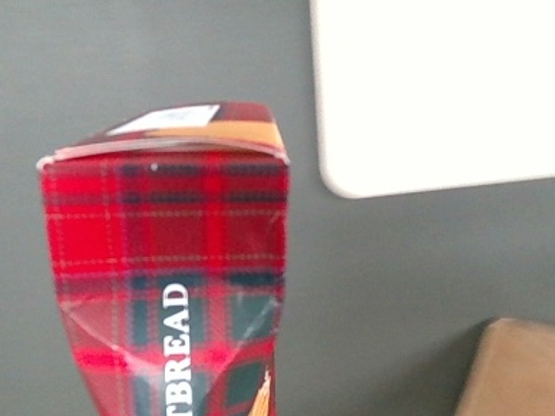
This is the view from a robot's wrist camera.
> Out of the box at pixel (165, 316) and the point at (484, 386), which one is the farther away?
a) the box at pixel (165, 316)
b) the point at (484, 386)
b
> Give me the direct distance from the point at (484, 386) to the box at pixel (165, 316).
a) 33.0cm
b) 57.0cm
b
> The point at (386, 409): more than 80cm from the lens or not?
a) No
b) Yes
a
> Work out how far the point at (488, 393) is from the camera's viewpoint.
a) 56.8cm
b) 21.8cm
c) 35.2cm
a
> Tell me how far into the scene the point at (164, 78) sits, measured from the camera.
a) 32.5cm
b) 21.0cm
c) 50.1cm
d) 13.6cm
c
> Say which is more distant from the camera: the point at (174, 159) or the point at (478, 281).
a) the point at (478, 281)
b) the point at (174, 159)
a
